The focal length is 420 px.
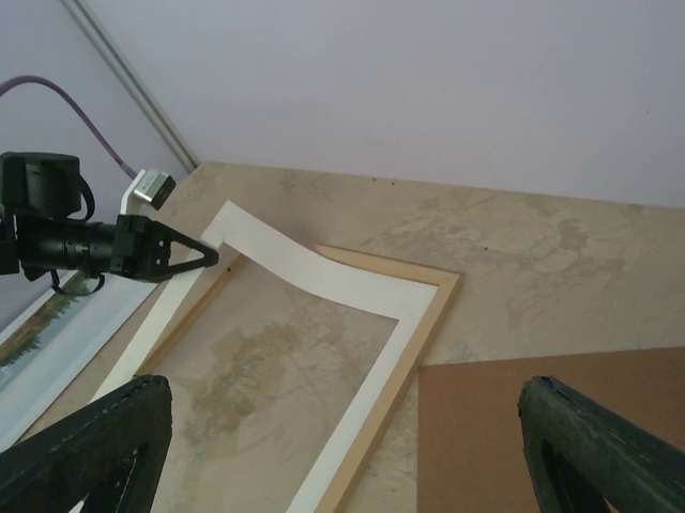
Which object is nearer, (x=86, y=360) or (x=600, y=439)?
(x=600, y=439)

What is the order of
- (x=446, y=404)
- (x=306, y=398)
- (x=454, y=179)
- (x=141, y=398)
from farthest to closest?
(x=454, y=179)
(x=306, y=398)
(x=446, y=404)
(x=141, y=398)

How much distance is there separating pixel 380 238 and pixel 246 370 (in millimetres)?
229

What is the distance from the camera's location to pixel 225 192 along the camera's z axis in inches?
31.28

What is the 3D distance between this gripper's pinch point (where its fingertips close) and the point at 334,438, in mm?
313

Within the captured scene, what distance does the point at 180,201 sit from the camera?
2.768 feet

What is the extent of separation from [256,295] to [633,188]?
1.476ft

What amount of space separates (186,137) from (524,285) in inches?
30.28

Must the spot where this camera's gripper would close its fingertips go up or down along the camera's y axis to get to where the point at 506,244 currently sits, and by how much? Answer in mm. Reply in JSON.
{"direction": "up", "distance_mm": 44}

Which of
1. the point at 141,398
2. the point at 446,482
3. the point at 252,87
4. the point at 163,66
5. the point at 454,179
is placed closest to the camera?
the point at 141,398

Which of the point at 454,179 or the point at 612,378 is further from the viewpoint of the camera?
the point at 454,179

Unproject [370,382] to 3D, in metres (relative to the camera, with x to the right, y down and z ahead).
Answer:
(0.027, 0.124, 0.405)

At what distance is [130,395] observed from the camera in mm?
79

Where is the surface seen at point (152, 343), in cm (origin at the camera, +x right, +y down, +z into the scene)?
(-22.7, 10.7, 49.7)

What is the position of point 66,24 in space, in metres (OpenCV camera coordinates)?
(-0.493, -0.412, 0.740)

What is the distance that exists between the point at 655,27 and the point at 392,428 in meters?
0.387

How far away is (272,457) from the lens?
38.9 centimetres

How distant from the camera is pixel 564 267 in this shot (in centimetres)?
41.4

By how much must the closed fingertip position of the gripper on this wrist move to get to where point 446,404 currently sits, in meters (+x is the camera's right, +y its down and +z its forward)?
(0.090, 0.098, 0.268)

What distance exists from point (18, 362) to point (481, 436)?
709 mm

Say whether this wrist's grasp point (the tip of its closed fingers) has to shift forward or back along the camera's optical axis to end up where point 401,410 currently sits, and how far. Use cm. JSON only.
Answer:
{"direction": "forward", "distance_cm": 27.8}

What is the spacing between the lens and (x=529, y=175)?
0.487 m

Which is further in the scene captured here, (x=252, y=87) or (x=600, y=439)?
(x=252, y=87)

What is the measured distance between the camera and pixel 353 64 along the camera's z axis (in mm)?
511

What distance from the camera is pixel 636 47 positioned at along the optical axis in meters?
0.338

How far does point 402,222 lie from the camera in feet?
1.802

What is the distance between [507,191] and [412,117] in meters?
0.150
